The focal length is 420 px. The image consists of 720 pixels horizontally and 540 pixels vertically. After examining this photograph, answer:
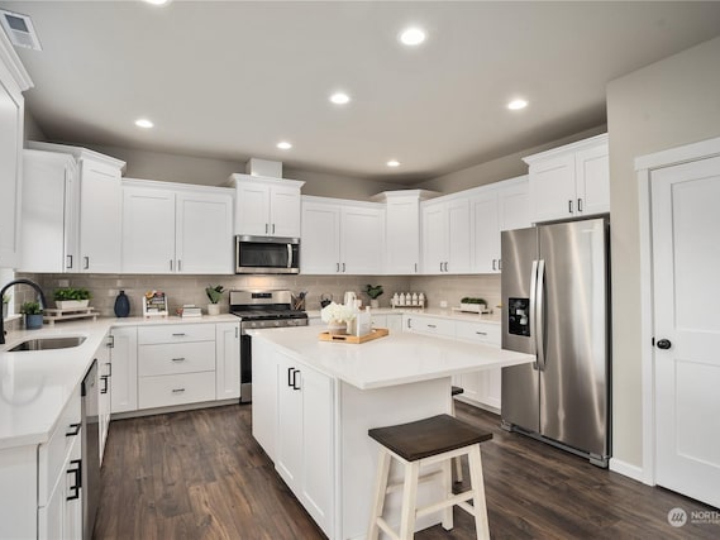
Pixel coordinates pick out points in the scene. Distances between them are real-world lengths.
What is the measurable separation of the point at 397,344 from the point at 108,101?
2835 millimetres

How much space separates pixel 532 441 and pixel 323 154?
342 cm

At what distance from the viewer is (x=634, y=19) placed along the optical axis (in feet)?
7.32

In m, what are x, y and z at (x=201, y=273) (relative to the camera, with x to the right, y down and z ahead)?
(-1.67, 0.04, 4.43)

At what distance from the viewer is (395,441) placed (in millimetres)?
1807

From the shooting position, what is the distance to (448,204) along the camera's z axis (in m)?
4.91

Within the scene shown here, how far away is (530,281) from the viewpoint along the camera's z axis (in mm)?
3337

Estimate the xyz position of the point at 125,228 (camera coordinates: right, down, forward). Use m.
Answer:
(-2.28, -0.41, 4.09)

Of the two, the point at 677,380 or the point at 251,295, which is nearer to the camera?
the point at 677,380

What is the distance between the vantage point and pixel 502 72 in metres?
2.78

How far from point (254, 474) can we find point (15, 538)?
5.80 feet

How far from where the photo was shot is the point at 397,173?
5.56 metres

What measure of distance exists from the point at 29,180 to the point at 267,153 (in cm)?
211

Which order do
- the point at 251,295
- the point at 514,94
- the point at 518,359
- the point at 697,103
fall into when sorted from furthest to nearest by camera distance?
1. the point at 251,295
2. the point at 514,94
3. the point at 697,103
4. the point at 518,359

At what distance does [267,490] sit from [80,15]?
2.82 meters

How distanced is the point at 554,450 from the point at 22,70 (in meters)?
4.00

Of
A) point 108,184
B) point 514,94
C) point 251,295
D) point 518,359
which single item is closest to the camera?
point 518,359

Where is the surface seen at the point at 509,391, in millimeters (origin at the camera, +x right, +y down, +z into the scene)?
(1245, 1015, 3531)

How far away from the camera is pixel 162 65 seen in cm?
266

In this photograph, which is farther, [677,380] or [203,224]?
[203,224]

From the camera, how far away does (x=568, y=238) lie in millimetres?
3077

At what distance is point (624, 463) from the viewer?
278 centimetres
